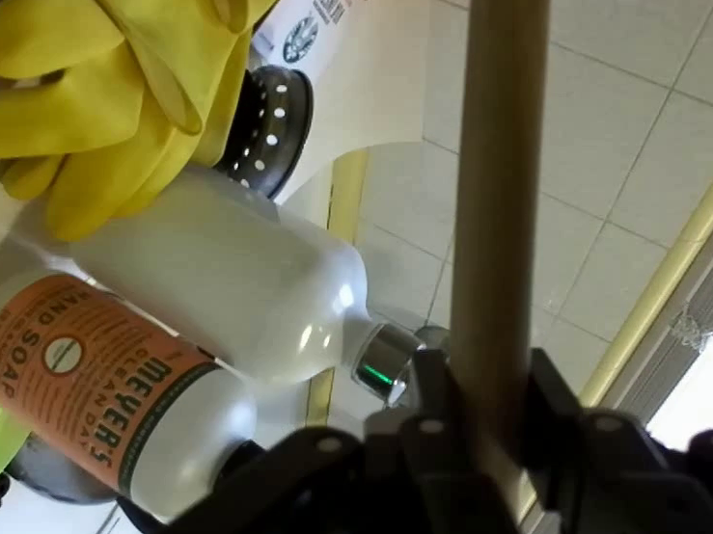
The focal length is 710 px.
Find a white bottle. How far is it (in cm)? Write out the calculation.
Location: (233, 268)
Edges: (215, 354), (294, 216)
Span in pixels = √((294 - 215)² + (354 - 216)²) = 159 px
Real span ≈ 7.1 cm
Depth = focal length × real span / span in pixels = 710 × 7.1 / 159 = 31.7 cm
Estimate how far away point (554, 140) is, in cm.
51.9
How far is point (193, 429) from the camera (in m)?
0.285
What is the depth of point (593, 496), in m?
0.116
